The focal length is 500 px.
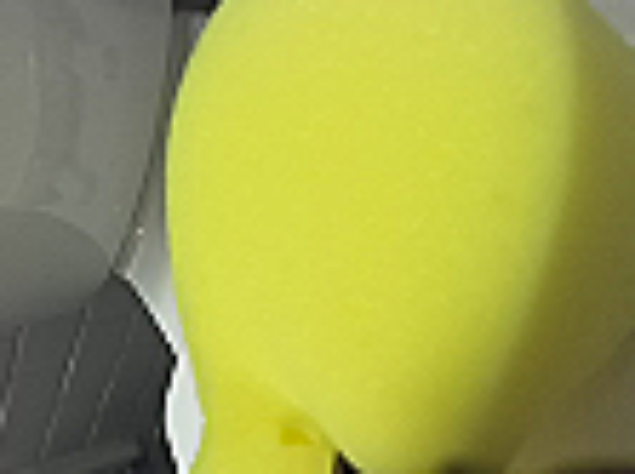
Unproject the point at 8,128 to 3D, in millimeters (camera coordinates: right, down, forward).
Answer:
(-185, -65, 292)

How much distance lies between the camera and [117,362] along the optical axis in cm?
76.2

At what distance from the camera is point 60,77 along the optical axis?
0.298 metres

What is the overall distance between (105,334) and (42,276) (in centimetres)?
37.2

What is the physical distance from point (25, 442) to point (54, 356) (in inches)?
7.26

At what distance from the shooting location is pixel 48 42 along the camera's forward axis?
0.288m

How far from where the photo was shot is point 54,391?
716mm

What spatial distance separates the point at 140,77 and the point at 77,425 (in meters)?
0.682

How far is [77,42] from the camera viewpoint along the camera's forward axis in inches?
11.74

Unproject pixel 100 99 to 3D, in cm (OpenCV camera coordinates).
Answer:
(-14.1, -8.9, 31.8)

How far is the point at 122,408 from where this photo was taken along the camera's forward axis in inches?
33.21

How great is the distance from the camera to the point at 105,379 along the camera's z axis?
2.526 ft

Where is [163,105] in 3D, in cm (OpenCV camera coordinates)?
(-10.8, -9.2, 34.5)

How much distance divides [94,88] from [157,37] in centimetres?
5.4

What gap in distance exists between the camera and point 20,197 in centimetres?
31.7

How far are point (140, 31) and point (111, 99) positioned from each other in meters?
0.048

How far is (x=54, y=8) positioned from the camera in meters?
0.285

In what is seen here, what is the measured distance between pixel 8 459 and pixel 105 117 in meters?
0.681
